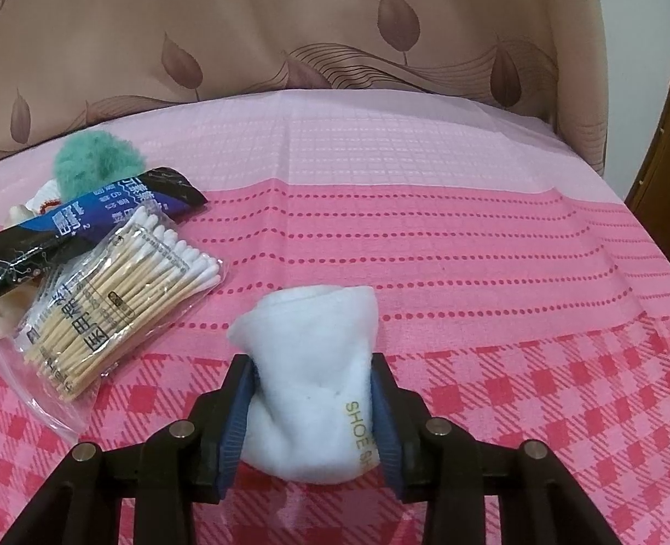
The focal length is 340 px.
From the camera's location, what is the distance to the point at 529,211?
8.47 inches

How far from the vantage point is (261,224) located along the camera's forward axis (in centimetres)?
19.0

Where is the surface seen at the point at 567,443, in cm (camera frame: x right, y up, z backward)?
(10.3, -7.3, -10.6)

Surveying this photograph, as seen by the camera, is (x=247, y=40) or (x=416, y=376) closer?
(x=416, y=376)

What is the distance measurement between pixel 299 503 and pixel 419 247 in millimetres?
142

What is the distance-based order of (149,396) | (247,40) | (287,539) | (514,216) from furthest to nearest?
(247,40)
(514,216)
(149,396)
(287,539)

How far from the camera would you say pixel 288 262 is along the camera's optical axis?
175mm

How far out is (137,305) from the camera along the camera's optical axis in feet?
0.43

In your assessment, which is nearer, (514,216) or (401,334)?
(401,334)

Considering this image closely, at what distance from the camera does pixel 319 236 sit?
0.19m

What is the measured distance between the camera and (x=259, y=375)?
4.28 inches

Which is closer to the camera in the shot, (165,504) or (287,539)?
(165,504)

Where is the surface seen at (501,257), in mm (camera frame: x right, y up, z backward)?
(99, 9, -183)

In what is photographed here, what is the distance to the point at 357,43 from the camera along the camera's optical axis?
324 mm

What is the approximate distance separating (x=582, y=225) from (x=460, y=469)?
22.5 centimetres

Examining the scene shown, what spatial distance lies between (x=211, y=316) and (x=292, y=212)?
0.09 meters

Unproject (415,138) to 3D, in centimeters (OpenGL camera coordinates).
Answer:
(7.4, 12.0, -28.0)

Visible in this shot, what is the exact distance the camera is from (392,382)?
10.0cm

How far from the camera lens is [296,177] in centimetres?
23.2

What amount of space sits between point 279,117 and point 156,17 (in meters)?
0.20

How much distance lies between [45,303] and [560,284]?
282 mm

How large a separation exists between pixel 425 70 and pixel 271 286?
34.8 centimetres

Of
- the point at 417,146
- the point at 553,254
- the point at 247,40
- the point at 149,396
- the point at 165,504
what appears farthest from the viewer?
the point at 247,40
